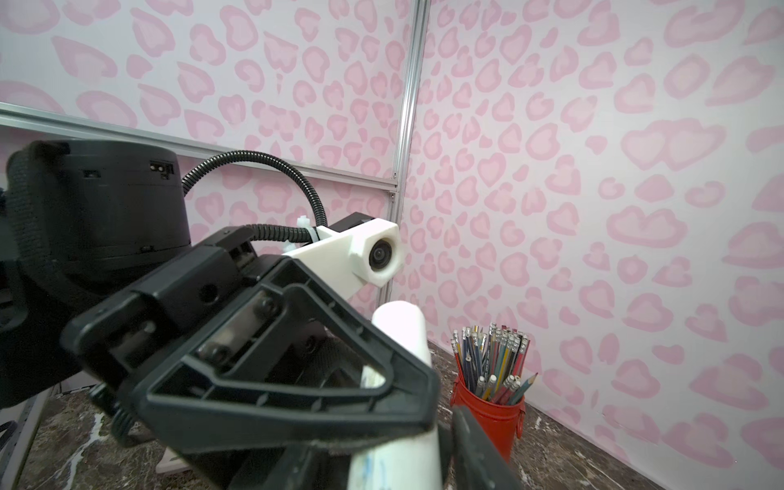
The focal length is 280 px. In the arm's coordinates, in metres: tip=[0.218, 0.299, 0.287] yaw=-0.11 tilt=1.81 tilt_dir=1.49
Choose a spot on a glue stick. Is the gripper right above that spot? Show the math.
Glue stick: pixel (401, 326)
Going straight down, the gripper lands at: (386, 403)
Gap right in the picture: about 0.003 m
Gap up in the picture: about 0.015 m
Picture right, in the arm's axes = (cos(yaw), sin(yaw)) = (cos(-0.11), sin(-0.11)) = (0.994, -0.110)
Picture up, in the arm's axes = (-sin(yaw), cos(yaw)) = (0.110, 0.994)
Move = gap right * picture right + gap up * picture up = 0.003 * (0.994, -0.110) + 0.015 * (0.110, 0.994) = (0.005, 0.015) m
Goal = tip + move = (0.218, 0.299) + (0.005, 0.015) = (0.223, 0.314) m
Distance to move = sqrt(0.005^2 + 0.015^2) = 0.016 m
Lined up (within 0.02 m)? 0.016 < 0.02, so yes
